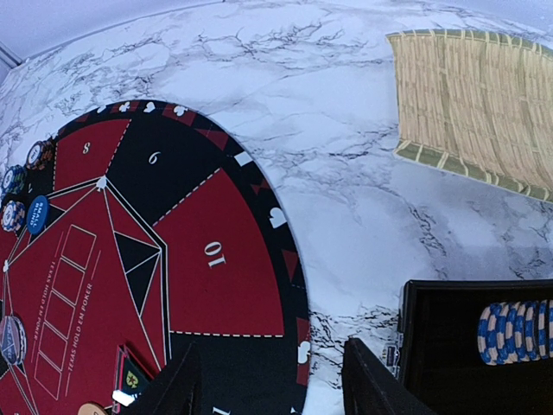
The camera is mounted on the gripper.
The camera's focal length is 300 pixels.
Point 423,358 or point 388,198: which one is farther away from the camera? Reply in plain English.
That's point 388,198.
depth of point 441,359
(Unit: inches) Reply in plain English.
The camera is 5.4 inches from point 441,359.
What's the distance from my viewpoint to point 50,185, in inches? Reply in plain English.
About 11.7 inches from the camera.
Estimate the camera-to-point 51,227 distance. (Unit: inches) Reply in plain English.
About 10.8 inches from the camera.
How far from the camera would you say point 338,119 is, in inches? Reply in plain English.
Roughly 9.2 inches.
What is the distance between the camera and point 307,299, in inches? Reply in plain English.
7.6 inches or so.
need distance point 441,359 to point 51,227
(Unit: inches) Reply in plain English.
Estimated: 14.8 inches.
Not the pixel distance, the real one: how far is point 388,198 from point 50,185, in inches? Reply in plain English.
Close to 14.4 inches.
